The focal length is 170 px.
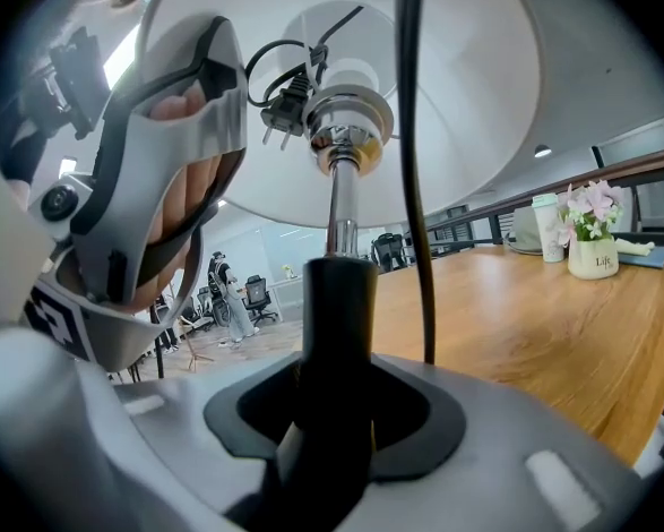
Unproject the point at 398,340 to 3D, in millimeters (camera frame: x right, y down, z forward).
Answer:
(113, 127, 266)

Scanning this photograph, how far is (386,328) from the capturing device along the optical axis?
323 mm

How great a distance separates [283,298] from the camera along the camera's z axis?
11.759 feet

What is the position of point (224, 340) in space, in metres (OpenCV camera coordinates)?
(-1.952, 1.337, 2.673)

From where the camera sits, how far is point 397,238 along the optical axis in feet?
8.775

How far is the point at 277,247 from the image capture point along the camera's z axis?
3.915 metres

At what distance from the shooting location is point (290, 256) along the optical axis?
3.866 m

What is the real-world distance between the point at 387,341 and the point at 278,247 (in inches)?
154.32

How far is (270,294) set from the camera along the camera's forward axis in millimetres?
3586

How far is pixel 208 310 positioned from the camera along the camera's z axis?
12.481 feet

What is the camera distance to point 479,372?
134 millimetres

